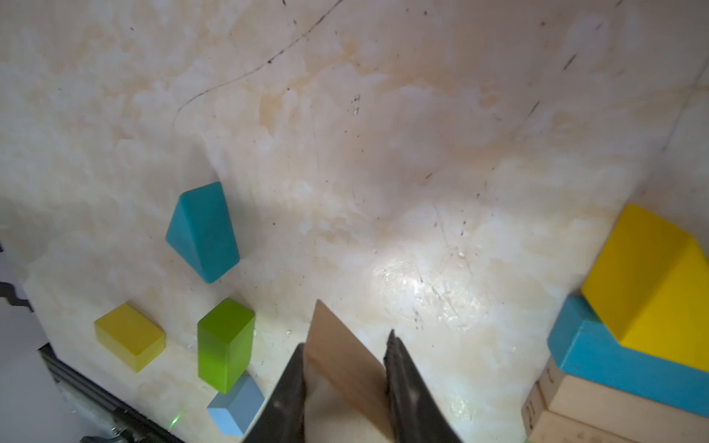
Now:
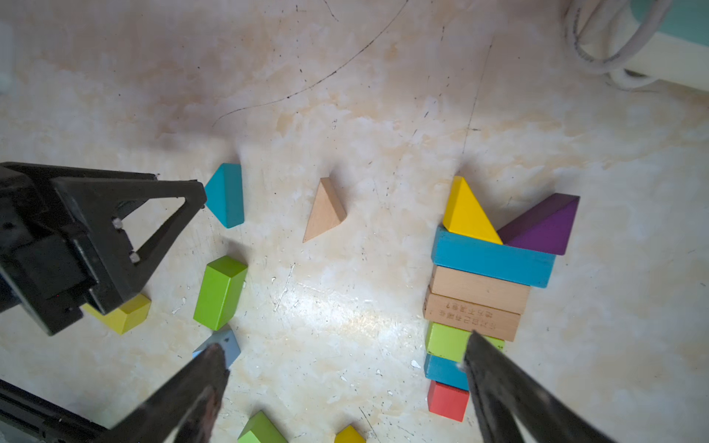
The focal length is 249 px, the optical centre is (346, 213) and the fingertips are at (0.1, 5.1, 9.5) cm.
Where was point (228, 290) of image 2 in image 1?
[228, 356]
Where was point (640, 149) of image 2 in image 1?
out of view
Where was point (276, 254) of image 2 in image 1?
[287, 303]
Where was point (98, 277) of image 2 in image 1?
out of view
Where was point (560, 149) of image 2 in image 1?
out of view
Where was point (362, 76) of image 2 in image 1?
out of view
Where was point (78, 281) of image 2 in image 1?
out of view
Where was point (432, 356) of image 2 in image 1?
out of view
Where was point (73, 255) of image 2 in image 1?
out of view
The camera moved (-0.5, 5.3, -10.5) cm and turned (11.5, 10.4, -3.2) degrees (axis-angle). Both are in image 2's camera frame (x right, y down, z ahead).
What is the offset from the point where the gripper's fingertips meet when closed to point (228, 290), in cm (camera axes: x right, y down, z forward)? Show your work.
In image 1: (228, 356)
Lens distortion: small
Corrected for the turn = (228, 356) rotated by (-11.5, -10.4, 3.2) degrees = (127, 448)
Disparity in y = 448 - 290 = 158 px
Pixels from centre = 448 - 213 = 235 px
Depth = (focal length * move down - pixels from centre * move ahead) / disparity = (249 * 5.3 - 235 * (-10.5)) / 158 = (1319.7 - (-2467.5)) / 158 = 3787.2 / 158 = 24.0 cm
Right of the camera ~ -11.4 cm
Down from the camera ~ 7.0 cm
From the fingertips = (right, down, depth) - fingertips = (-11.4, 7.0, 24.0) - (0.1, 5.1, 9.5) = (-11.5, 1.9, 14.5) cm
Between the fingers? no
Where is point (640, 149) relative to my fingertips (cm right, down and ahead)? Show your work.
In image 1: out of view, so can't triangulate
Depth ~ 19.2 cm
Right of the camera ~ 22.9 cm
Down from the camera ~ -4.5 cm
From the fingertips = (right, down, depth) - fingertips = (22.9, -4.5, 19.2) - (0.1, 5.1, 9.5) = (22.8, -9.6, 9.7) cm
Between the fingers? no
